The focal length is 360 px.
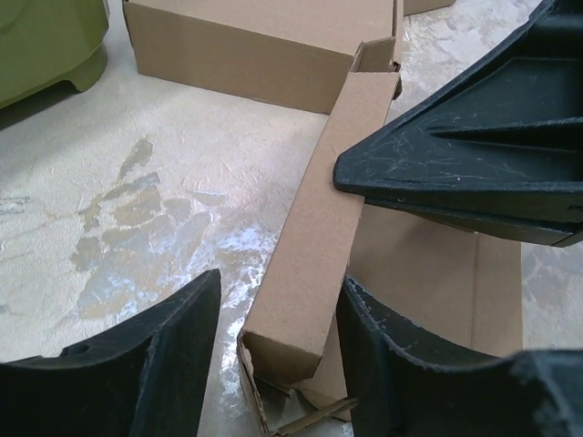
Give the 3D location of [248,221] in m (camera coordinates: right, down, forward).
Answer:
(-0.029, 0.000, 0.209)

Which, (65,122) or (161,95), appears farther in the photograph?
(161,95)

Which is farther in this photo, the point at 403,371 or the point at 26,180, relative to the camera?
the point at 26,180

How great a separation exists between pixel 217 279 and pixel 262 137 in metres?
0.131

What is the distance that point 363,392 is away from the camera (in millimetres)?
96

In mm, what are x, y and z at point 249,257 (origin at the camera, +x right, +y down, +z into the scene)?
(-27, 20, 198)

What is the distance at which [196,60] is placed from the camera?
0.241 metres

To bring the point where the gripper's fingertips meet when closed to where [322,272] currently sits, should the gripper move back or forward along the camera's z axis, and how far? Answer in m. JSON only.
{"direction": "back", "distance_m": 0.036}

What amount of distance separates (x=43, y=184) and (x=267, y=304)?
0.172 metres

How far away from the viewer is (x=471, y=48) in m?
0.348

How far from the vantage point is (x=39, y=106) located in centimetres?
22.9

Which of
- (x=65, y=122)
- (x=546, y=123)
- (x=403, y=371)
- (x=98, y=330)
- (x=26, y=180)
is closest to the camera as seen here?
(x=403, y=371)

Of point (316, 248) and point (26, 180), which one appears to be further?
point (26, 180)

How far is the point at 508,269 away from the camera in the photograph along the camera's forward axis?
21.5cm

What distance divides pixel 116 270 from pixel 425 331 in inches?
6.19

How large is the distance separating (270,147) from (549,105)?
16.4 centimetres

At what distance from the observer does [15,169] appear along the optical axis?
203 mm

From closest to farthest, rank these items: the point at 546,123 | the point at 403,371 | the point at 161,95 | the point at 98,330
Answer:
the point at 403,371 < the point at 546,123 < the point at 98,330 < the point at 161,95

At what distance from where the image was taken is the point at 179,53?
0.238 meters

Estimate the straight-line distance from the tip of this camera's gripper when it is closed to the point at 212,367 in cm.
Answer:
5.7

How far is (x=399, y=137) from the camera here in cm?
12.3

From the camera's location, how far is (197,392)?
0.113 m

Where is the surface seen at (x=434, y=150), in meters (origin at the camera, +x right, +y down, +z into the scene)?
(0.046, -0.024, 0.118)

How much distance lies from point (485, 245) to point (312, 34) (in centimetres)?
17.5

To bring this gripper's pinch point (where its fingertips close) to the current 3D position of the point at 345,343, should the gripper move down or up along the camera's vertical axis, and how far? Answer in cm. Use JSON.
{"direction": "down", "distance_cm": 1.8}

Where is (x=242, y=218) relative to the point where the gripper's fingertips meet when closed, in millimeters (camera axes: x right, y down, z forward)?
(-24, -26, 62)

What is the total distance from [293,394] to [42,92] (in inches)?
9.76
